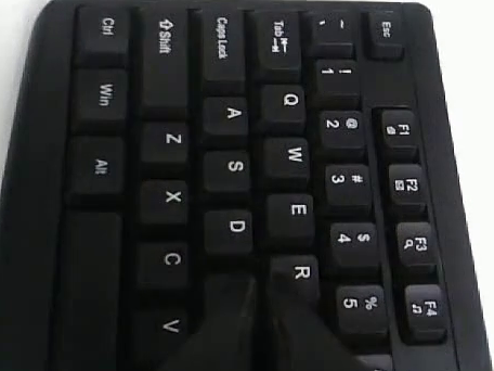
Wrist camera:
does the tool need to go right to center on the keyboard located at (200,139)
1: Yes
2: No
2
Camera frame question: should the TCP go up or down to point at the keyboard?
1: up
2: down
1
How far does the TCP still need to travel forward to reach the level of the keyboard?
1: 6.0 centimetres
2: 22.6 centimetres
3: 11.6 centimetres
1
